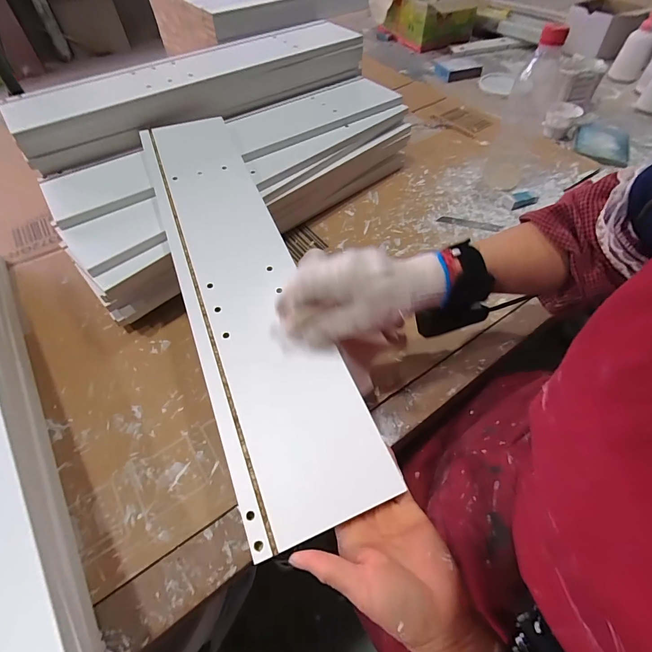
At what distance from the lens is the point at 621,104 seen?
836mm

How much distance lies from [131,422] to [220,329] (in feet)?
0.520

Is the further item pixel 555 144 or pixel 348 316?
pixel 555 144

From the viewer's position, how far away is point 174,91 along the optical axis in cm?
50.4

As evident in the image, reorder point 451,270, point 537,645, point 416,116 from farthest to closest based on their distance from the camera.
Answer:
point 416,116 > point 451,270 > point 537,645

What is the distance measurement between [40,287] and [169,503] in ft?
1.253

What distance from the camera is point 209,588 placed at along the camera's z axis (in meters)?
0.307

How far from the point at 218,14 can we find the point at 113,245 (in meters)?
1.721

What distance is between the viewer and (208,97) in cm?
53.8

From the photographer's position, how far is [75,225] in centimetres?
43.5

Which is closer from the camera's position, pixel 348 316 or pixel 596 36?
pixel 348 316

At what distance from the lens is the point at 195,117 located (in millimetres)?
537

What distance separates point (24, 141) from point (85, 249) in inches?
6.75

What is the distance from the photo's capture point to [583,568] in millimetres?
140

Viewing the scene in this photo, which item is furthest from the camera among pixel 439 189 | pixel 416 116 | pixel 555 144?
pixel 416 116

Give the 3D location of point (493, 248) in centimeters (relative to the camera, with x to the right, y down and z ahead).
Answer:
(15.1, -7.0, 32.5)

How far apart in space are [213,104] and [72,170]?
223 mm

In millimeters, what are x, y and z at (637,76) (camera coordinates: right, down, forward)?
(758, -608, 876)

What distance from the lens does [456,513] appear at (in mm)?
318

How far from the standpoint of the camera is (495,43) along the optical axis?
1.049 metres

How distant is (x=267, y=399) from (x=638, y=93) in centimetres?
111.8

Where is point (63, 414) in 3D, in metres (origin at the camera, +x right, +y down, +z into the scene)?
(-0.289, 0.097, 0.397)

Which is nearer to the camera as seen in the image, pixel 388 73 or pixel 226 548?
pixel 226 548
